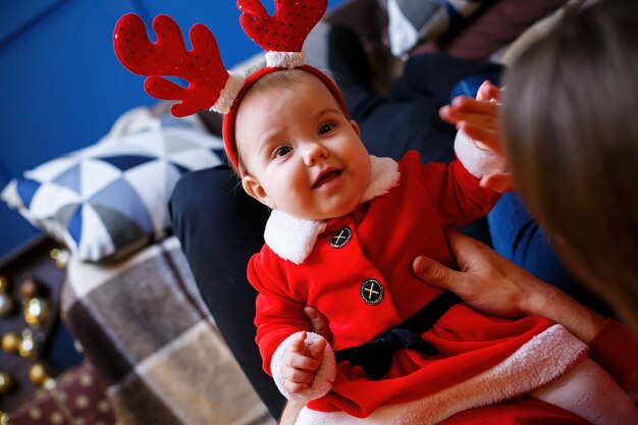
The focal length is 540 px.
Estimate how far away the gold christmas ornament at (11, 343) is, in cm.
211.5
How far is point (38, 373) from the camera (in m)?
2.084
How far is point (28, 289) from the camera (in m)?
2.141
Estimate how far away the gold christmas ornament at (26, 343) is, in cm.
212.1
